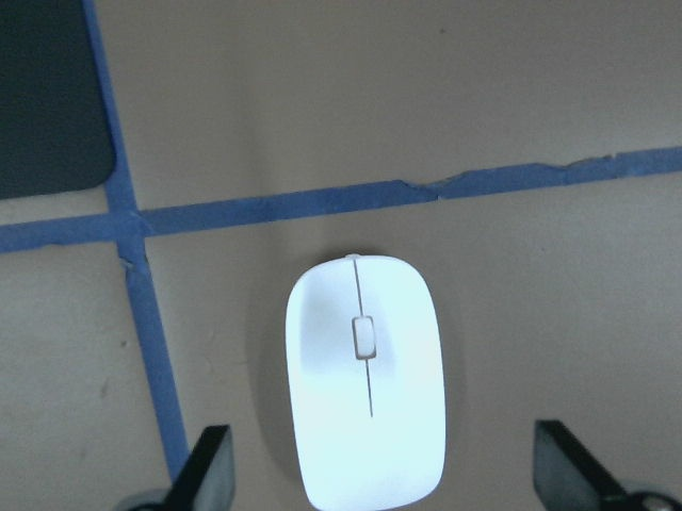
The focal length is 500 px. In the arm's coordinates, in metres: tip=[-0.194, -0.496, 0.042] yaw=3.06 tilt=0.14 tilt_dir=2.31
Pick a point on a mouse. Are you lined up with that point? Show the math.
Mouse: at (360, 329)
Where the gripper would land: (369, 400)
Gap right in the picture ≈ -0.002 m
Gap up in the picture ≈ 0.027 m
Picture right, in the arm's axes = (cos(yaw), sin(yaw)) = (cos(3.06), sin(3.06)) = (-0.997, 0.082)
Picture up, in the arm's axes = (-sin(yaw), cos(yaw)) = (-0.082, -0.997)
Move = gap right * picture right + gap up * picture up = -0.002 * (-0.997, 0.082) + 0.027 * (-0.082, -0.997) = (0.000, -0.027) m
Target = tip + move = (-0.194, -0.496) + (0.000, -0.027) = (-0.194, -0.523) m
Length of the move = sqrt(0.000^2 + (-0.027)^2) = 0.027 m
Lined up (within 0.02 m)? 0.027 >= 0.02, so no
